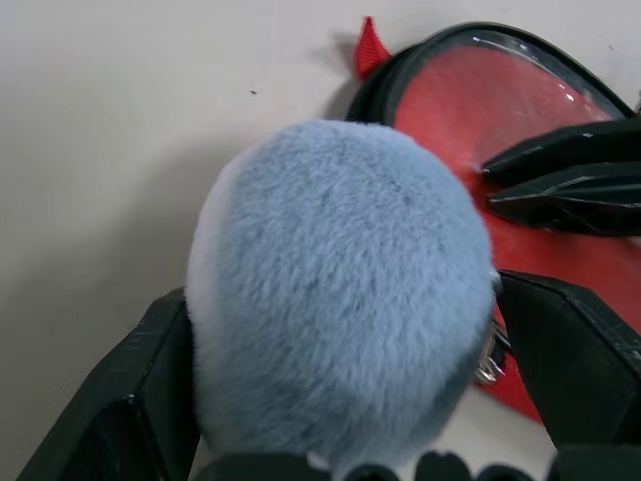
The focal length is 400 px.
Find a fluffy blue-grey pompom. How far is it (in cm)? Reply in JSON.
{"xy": [341, 292], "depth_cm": 6.4}
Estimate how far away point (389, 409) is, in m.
0.07
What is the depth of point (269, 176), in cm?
7.3
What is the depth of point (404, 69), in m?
0.16
